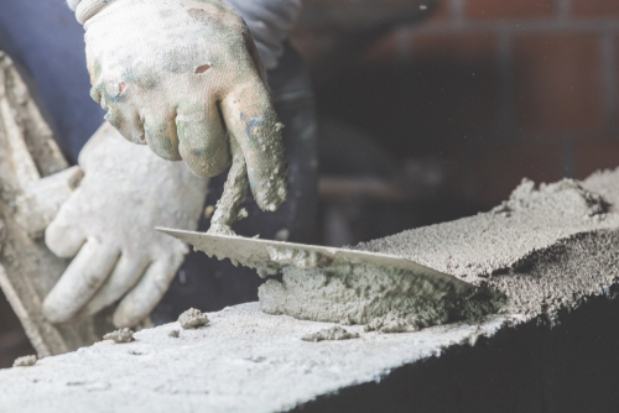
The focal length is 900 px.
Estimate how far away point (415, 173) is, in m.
1.033
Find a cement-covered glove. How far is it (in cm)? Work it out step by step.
Pixel: (120, 230)
Opposite edges: (90, 312), (150, 153)
Apparent size = sqrt((150 - 90)**2 + (312 - 153)**2) = 170 px
Real size ~ 14.2 cm
Depth = focal length * real size / apparent size = 900 * 14.2 / 170 = 75.2 cm
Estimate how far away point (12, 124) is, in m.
0.768
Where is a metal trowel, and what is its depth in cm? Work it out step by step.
Pixel: (301, 257)
Opposite edges: (157, 230), (474, 287)
Apparent size = sqrt((474 - 157)**2 + (287 - 230)**2) = 322 px
Real size ~ 18.3 cm
Depth = focal length * real size / apparent size = 900 * 18.3 / 322 = 51.1 cm
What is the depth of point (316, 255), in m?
0.504
